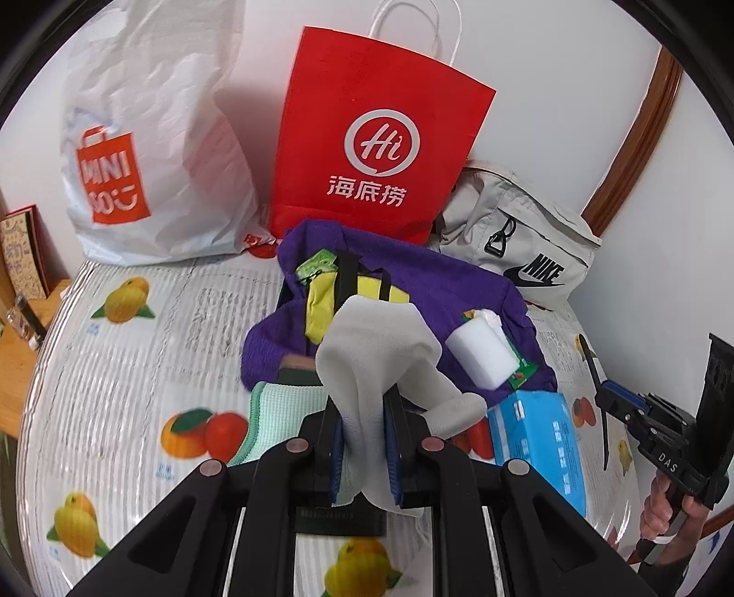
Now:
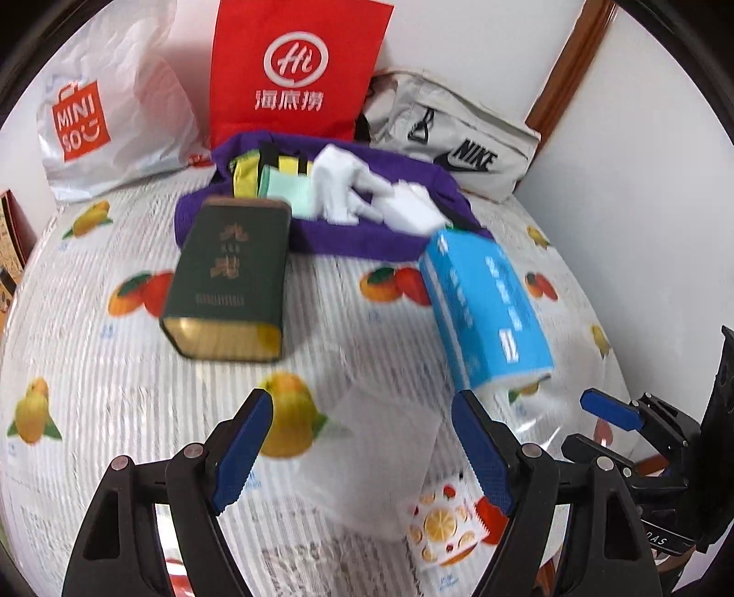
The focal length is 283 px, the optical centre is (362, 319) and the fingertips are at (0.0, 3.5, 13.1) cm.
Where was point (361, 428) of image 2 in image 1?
[427, 577]
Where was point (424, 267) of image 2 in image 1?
[493, 418]
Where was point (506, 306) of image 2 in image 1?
[562, 470]
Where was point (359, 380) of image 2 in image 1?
[431, 540]
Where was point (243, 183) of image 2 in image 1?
[317, 313]
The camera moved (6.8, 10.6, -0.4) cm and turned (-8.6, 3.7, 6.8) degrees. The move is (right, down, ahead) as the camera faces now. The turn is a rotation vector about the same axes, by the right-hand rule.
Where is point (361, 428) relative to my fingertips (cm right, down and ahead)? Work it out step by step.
In image 1: (427, 577)
Lens distortion: too large to triangulate
Depth: about 19.8 cm
Right of the camera: about -0.1 cm
Down from the camera: about 8.1 cm
From the fingertips = (right, down, depth) - fingertips = (-0.1, 8.1, 19.8) - (0.0, 3.5, 13.1) = (-0.1, 4.6, 6.7) cm
Between the fingers? no
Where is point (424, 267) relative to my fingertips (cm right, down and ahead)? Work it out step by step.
In image 1: (493, 418)
Lens distortion: too large to triangulate
Depth: about 29.6 cm
Right of the camera: about 6.7 cm
Down from the camera: about -5.6 cm
From the fingertips = (right, down, depth) - fingertips = (6.7, -5.6, 29.6) - (0.0, 3.5, 13.1) = (6.7, -9.1, 16.5) cm
Between the fingers? no
